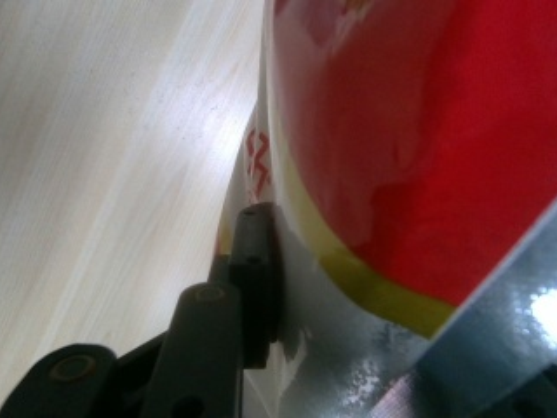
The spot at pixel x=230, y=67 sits 274 mm from the camera.
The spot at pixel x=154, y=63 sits 216 mm from the camera.
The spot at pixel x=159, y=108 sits 236 mm from the camera.
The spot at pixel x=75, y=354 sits 59 mm from the camera.
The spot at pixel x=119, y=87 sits 204 mm from the camera.
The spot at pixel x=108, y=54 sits 190 mm from the camera.
